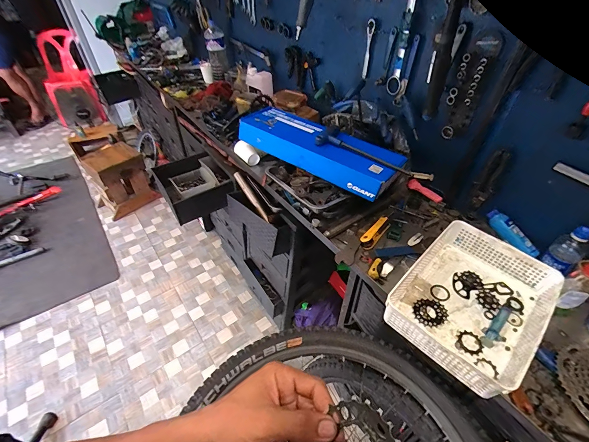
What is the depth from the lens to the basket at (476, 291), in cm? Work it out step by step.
Edge pixels: (402, 277), (538, 348)
Real size parallel to the image plane ≈ 33.4 cm
Size in pixels = √((538 − 402)² + (348 − 277)²) = 153 px
Focal length ≈ 300 px
Depth = focal length × real size ÷ size in pixels = 300 × 33.4 ÷ 153 = 65.5 cm
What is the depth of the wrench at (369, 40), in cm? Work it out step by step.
Edge pixels: (372, 18), (363, 80)
Real size parallel to the image plane ≈ 20.3 cm
Size in pixels = √((372 − 363)² + (80 − 18)²) = 63 px
Depth = focal length × real size ÷ size in pixels = 300 × 20.3 ÷ 63 = 96.7 cm
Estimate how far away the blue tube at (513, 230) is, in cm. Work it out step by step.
Edge pixels: (491, 210), (535, 257)
Real size parallel to the image plane ≈ 17.3 cm
Size in pixels = √((535 − 491)² + (257 − 210)²) = 64 px
Depth = focal length × real size ÷ size in pixels = 300 × 17.3 ÷ 64 = 81.1 cm
